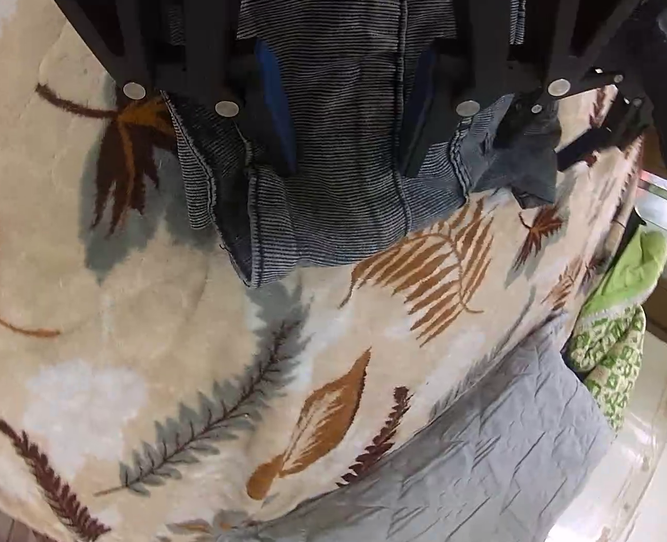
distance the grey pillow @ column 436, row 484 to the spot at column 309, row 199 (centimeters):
38.4
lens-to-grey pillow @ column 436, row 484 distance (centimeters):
31.6
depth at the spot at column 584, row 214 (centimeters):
36.6
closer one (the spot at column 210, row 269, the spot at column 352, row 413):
spot at column 210, row 269
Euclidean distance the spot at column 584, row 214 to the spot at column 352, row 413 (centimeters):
43.6
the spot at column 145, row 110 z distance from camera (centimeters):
9.9
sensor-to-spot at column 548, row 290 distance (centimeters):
41.1
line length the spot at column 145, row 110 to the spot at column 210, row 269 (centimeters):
8.0
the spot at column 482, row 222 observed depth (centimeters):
23.9
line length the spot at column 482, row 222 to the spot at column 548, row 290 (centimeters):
28.2
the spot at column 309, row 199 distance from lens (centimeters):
11.6
